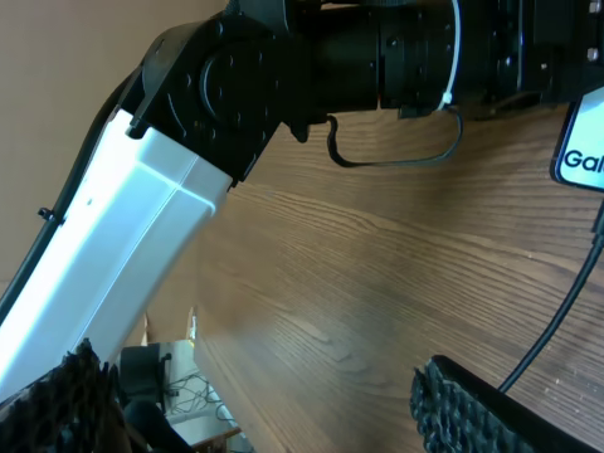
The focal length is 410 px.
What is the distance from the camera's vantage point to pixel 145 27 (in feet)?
2.492

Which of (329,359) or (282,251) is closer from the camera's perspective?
(329,359)

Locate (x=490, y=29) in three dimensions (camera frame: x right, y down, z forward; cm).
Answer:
(8.9, -9.3, 19.9)

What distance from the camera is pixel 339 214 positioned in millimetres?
495

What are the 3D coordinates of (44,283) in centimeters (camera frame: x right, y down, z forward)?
(-11.8, 2.6, 17.9)

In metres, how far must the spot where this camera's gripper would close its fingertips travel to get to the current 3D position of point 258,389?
0.609

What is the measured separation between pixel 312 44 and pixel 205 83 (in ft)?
0.210

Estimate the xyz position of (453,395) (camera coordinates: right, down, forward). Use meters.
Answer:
(0.030, 0.034, 0.084)

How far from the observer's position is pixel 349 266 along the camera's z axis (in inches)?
18.83

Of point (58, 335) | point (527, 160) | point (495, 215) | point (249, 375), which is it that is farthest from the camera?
point (249, 375)

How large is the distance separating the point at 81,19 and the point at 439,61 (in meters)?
0.731

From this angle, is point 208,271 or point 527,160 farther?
point 208,271

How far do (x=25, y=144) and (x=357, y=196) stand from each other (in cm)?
59.6

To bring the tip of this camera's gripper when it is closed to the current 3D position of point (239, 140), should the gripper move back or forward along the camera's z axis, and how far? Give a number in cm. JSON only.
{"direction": "forward", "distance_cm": 9.0}

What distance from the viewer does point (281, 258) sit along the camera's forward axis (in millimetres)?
601

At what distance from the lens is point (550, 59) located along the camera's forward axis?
0.195 metres

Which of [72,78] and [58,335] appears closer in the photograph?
[58,335]

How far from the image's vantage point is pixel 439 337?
0.376m

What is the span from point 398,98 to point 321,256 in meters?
0.321

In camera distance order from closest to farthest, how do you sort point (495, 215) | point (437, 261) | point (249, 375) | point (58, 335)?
1. point (58, 335)
2. point (495, 215)
3. point (437, 261)
4. point (249, 375)

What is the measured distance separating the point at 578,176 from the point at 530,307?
0.324 feet

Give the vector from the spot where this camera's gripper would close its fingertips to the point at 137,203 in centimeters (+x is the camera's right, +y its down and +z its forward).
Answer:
(-6.5, -4.5, 8.1)

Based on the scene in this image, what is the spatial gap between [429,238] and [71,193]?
30.1 centimetres

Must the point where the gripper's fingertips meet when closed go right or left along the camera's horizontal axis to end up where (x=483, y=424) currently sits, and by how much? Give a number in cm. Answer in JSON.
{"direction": "right", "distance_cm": 3.9}

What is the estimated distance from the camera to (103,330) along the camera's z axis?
19.4cm

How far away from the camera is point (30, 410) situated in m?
0.063

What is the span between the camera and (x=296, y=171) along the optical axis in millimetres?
573
